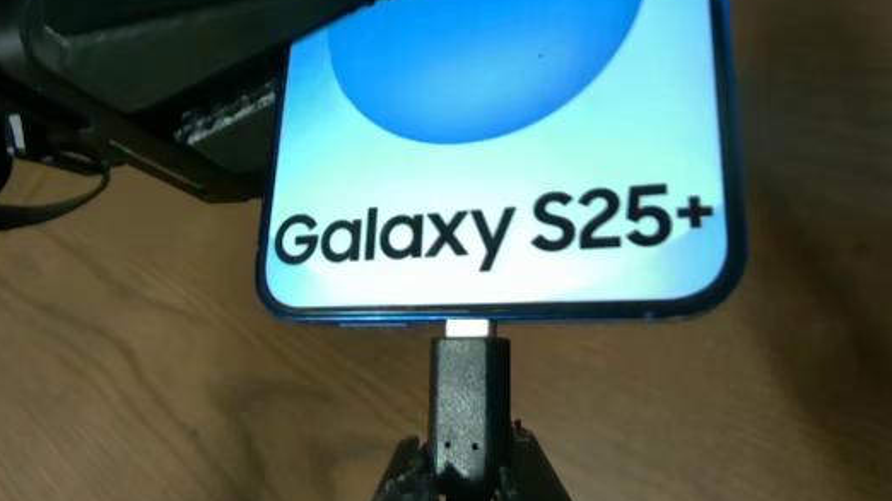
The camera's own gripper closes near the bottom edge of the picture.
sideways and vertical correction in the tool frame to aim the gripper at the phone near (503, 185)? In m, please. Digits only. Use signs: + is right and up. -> 0.008, 0.049
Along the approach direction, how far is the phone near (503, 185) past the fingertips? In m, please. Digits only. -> 0.010
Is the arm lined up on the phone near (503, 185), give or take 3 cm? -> no
